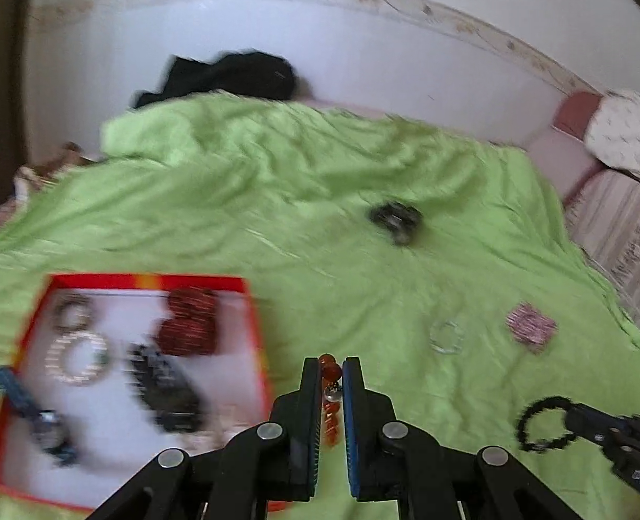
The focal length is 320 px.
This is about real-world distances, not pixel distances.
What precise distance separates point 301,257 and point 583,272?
0.664 m

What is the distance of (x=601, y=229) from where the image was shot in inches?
22.91

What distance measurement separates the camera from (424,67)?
792 mm

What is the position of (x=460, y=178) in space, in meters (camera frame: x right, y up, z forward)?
(0.315, 0.187, 0.661)

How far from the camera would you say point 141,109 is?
1.966ft

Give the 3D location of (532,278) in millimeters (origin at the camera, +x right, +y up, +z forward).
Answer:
(426, -31, 544)

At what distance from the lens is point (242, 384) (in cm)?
28.5

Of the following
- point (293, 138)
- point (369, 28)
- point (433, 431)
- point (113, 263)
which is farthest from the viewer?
point (369, 28)

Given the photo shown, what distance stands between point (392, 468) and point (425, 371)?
0.304m

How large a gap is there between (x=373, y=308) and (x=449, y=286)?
0.533 feet

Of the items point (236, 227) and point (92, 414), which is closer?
point (92, 414)

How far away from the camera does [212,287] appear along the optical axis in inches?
14.65

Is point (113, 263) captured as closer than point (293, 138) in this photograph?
Yes

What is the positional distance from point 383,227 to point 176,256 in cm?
36.5

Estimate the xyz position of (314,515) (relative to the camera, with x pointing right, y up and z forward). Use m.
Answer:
(-0.006, -0.191, 0.186)

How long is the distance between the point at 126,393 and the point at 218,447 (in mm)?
112

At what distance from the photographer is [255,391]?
0.282m

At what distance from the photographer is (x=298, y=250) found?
1.616 ft

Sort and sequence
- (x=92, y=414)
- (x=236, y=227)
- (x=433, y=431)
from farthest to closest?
(x=236, y=227) → (x=433, y=431) → (x=92, y=414)

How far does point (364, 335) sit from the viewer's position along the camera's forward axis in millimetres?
371

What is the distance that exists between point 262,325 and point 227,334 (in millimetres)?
44

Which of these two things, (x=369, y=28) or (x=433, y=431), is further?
(x=369, y=28)

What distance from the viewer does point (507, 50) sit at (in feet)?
2.404
